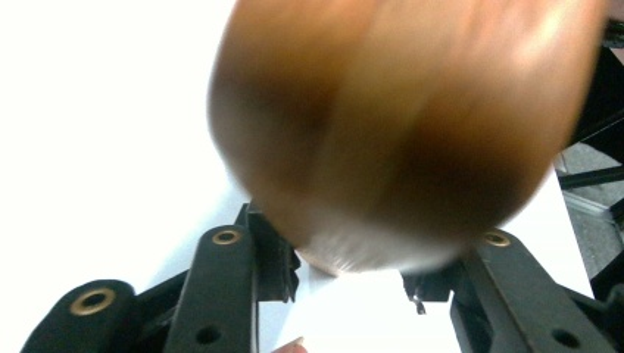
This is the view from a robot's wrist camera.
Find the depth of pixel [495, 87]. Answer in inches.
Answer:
1.8
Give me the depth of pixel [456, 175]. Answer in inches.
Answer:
2.0
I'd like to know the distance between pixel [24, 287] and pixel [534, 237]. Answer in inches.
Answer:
11.6
